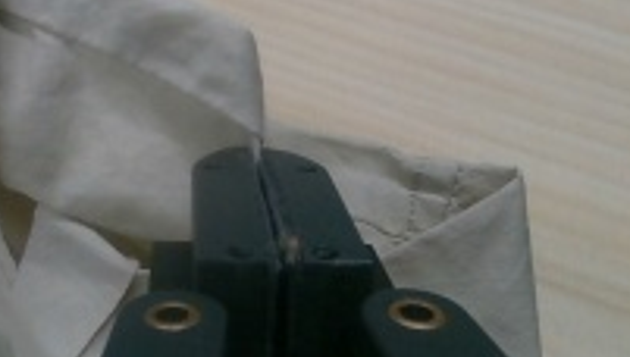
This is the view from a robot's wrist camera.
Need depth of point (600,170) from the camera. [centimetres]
24 cm

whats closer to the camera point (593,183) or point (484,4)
point (593,183)

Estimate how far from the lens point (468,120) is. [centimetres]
24 cm

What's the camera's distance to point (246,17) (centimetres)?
25 cm

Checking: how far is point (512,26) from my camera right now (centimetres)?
27 cm

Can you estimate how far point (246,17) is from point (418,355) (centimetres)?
20 cm

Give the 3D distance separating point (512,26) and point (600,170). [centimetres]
7 cm

